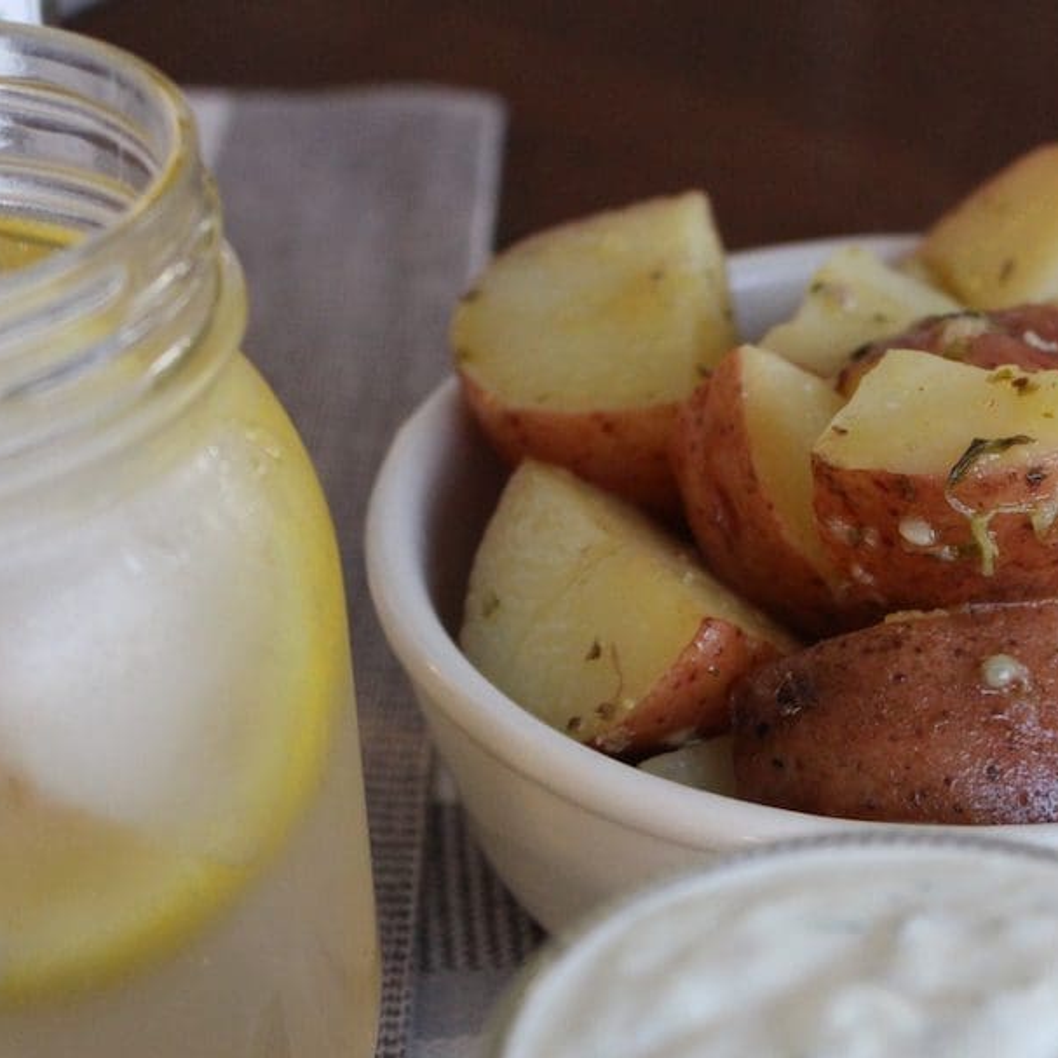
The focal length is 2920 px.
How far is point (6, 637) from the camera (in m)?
0.29
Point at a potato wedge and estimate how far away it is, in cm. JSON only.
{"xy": [938, 720], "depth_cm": 34.0}
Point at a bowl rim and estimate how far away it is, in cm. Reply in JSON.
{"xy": [757, 820], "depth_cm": 32.7}
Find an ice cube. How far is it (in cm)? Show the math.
Pixel: (124, 671)
Edges: (79, 807), (194, 497)
Apparent size = √((194 - 79)² + (807 - 497)²) = 331 px
True size ≈ 3.3 cm
Distance = focal length · true size / apparent size = 2920 · 3.3 / 331 = 29.1 cm
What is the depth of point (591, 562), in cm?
36.8
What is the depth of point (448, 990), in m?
0.37
